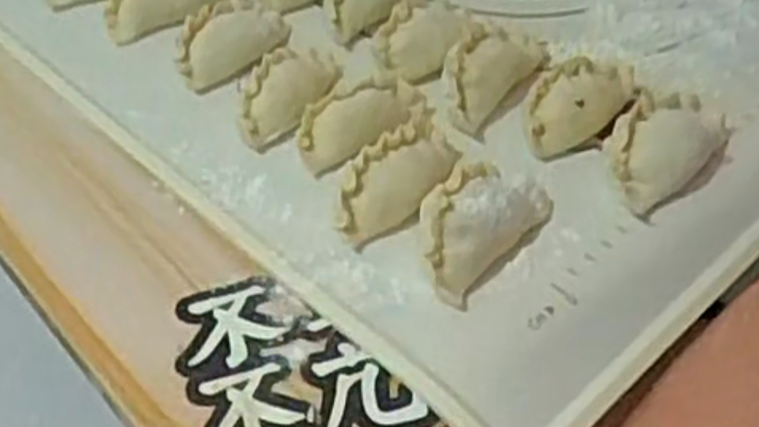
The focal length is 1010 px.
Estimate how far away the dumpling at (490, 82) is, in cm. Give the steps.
Edge pixels: (535, 39), (453, 124)
Real span ≈ 4.8 cm
Apparent span = √((535 − 453)² + (124 − 39)²) = 118 px
Depth = focal length × real span / apparent span = 1010 × 4.8 / 118 = 41.1 cm
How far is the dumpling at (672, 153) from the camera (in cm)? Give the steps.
Edge pixels: (627, 208), (721, 114)
Real span ≈ 4.9 cm
Apparent span = √((721 − 627)² + (208 − 114)²) = 133 px
Depth = focal length × real span / apparent span = 1010 × 4.9 / 133 = 37.2 cm
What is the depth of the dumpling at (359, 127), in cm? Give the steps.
Edge pixels: (302, 161), (417, 89)
Real span ≈ 5.3 cm
Apparent span = √((417 − 302)² + (161 − 89)²) = 136 px
Depth = focal length × real span / apparent span = 1010 × 5.3 / 136 = 39.4 cm
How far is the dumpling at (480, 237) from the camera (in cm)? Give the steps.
Edge pixels: (540, 185), (436, 291)
Real span ≈ 5.2 cm
Apparent span = √((540 − 436)² + (291 − 185)²) = 148 px
Depth = focal length × real span / apparent span = 1010 × 5.2 / 148 = 35.5 cm
